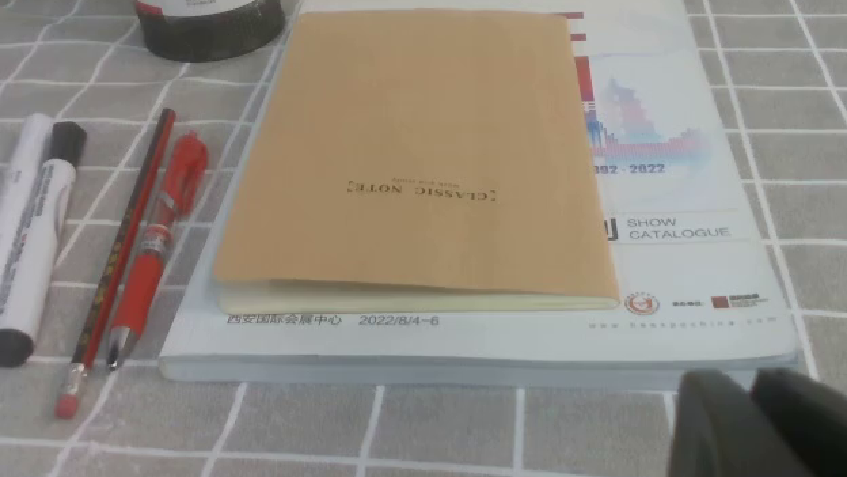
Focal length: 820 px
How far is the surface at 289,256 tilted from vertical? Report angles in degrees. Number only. 86
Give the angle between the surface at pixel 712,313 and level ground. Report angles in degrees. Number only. 0
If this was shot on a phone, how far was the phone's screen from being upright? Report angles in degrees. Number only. 40
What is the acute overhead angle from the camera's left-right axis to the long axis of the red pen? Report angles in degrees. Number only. 88
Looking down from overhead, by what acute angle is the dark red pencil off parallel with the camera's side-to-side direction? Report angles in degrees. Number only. 88
